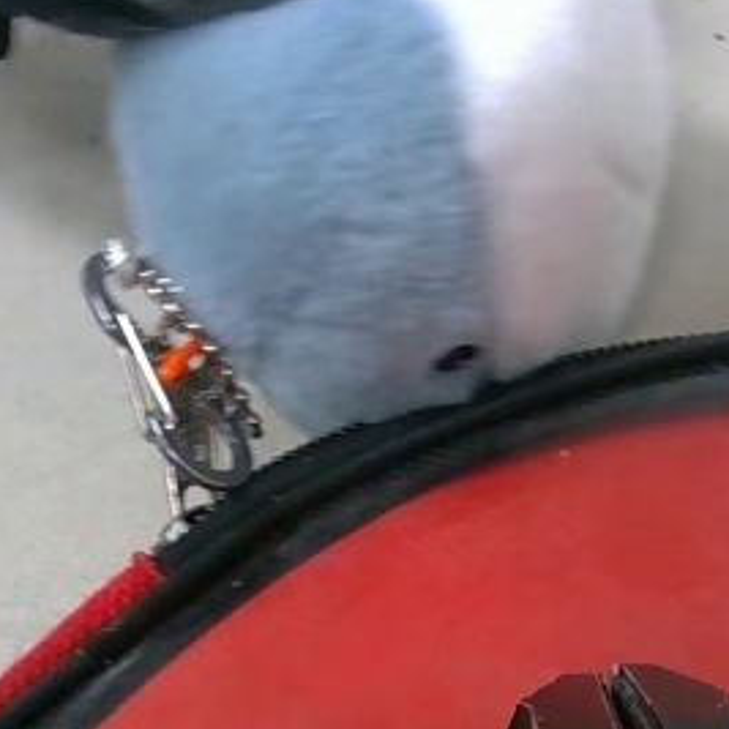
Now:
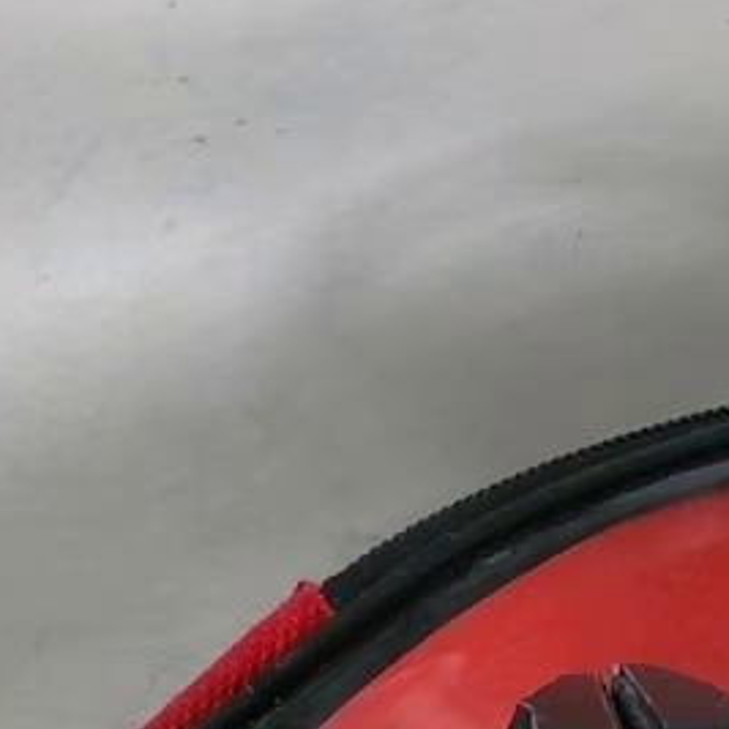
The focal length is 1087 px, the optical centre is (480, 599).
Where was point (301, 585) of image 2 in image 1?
[135, 556]
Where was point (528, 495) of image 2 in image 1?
[361, 459]
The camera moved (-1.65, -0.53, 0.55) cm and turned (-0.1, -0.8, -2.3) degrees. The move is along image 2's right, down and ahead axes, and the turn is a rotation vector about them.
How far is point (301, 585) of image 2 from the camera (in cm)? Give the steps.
In image 1: (135, 556)
Lens distortion: small
With the camera's turn undone = (135, 556) rotated by (0.1, 0.8, 2.3) degrees = (154, 541)
Disparity in x = 154 - 301 = -147 px
Pixels from centre = 154 - 480 = -326 px
Depth = (focal length * move right - pixels from centre * move ahead) / disparity = (1087 * (-1.65) - (-326) * 0.55) / (-147) = (-1793.55 - (-179.3)) / (-147) = -1614.25 / (-147) = 11.0 cm
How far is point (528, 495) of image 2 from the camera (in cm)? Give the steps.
In image 1: (361, 459)
Lens distortion: small
With the camera's turn undone = (361, 459) rotated by (0.1, 0.8, 2.3) degrees = (382, 453)
Disparity in x = 382 - 528 = -146 px
Pixels from centre = 382 - 480 = -98 px
Depth = (focal length * move right - pixels from centre * move ahead) / disparity = (1087 * (-1.65) - (-98) * 0.55) / (-146) = (-1793.55 - (-53.9)) / (-146) = -1739.65 / (-146) = 11.9 cm
